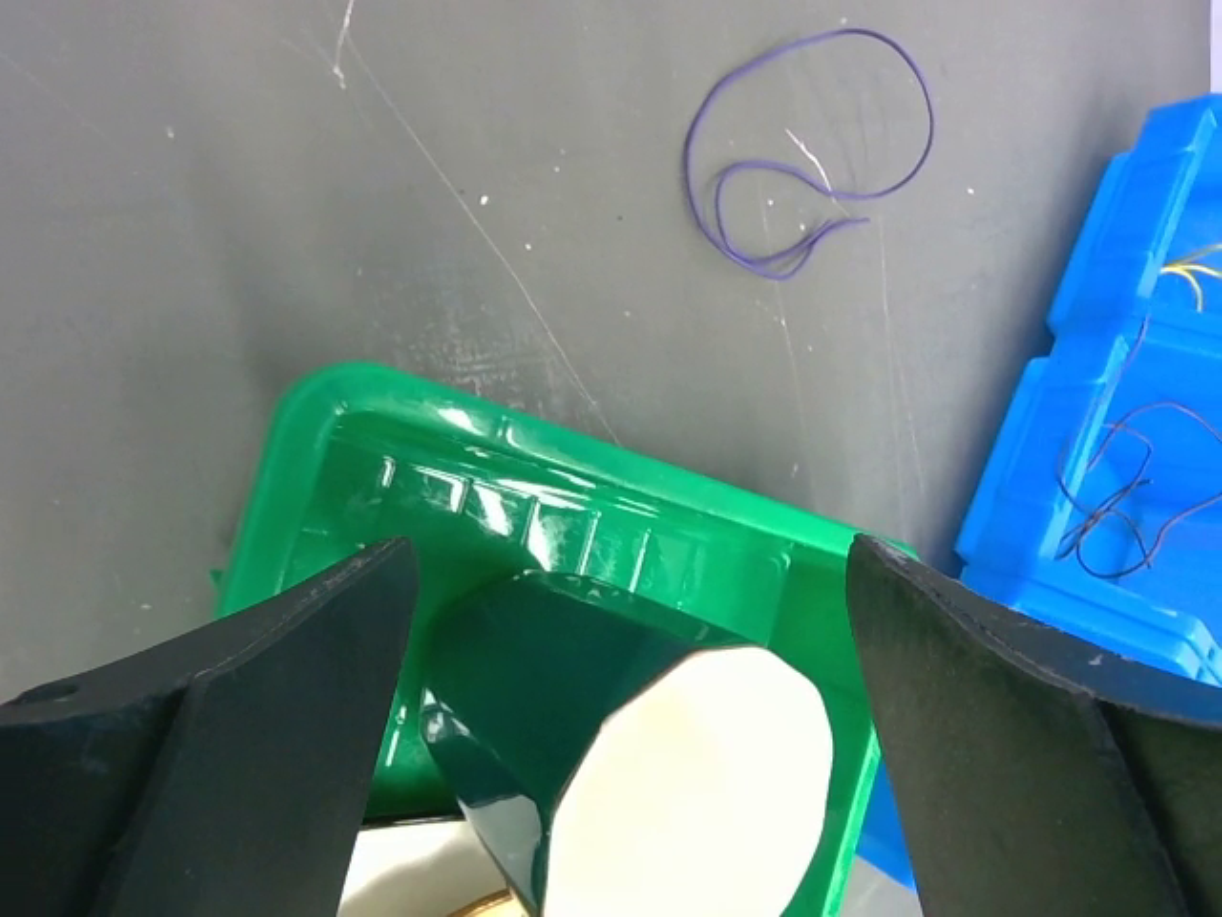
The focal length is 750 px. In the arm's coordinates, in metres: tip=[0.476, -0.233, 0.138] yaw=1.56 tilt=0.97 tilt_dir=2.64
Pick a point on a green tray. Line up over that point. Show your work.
Green tray: pixel (379, 453)
Where the gripper would land: (434, 504)
Gap right in the picture ≈ -0.017 m
Gap up in the picture ≈ 0.017 m
Picture right, in the arm's axes = (cos(yaw), sin(yaw)) = (cos(1.56), sin(1.56)) = (0.011, 1.000)
Picture up, in the arm's axes = (-sin(yaw), cos(yaw)) = (-1.000, 0.011)
Move = gap right × picture right + gap up × picture up = -0.017 × (0.011, 1.000) + 0.017 × (-1.000, 0.011) = (-0.017, -0.017) m
Goal = tip + move = (0.476, -0.233) + (-0.017, -0.017) = (0.459, -0.250) m
Distance to move = √((-0.017)² + (-0.017)²) = 0.024 m
Already lined up (within 0.02 m)? 0.024 ≥ 0.02, so no
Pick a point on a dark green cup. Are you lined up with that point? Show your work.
Dark green cup: pixel (634, 759)
Where the gripper would land: (434, 504)
Gap right in the picture ≈ 0.003 m
Gap up in the picture ≈ -0.043 m
Picture right, in the arm's axes = (cos(yaw), sin(yaw)) = (cos(1.56), sin(1.56)) = (0.011, 1.000)
Picture up, in the arm's axes = (-sin(yaw), cos(yaw)) = (-1.000, 0.011)
Move = gap right × picture right + gap up × picture up = 0.003 × (0.011, 1.000) + (-0.043) × (-1.000, 0.011) = (0.043, 0.003) m
Goal = tip + move = (0.476, -0.233) + (0.043, 0.003) = (0.519, -0.230) m
Distance to move = √(0.043² + 0.003²) = 0.043 m
Lined up (within 0.02 m)? 0.043 ≥ 0.02, so no
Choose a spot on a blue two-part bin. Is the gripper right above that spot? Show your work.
Blue two-part bin: pixel (1156, 211)
Where the gripper would land: (434, 504)
Gap right in the picture ≈ 0.394 m
Gap up in the picture ≈ 0.139 m
Picture right, in the arm's axes = (cos(yaw), sin(yaw)) = (cos(1.56), sin(1.56)) = (0.011, 1.000)
Picture up, in the arm's axes = (-sin(yaw), cos(yaw)) = (-1.000, 0.011)
Move = gap right × picture right + gap up × picture up = 0.394 × (0.011, 1.000) + 0.139 × (-1.000, 0.011) = (-0.135, 0.396) m
Goal = tip + move = (0.476, -0.233) + (-0.135, 0.396) = (0.341, 0.163) m
Distance to move = √((-0.135)² + 0.396²) = 0.418 m
Lined up (within 0.02 m)? 0.418 ≥ 0.02, so no
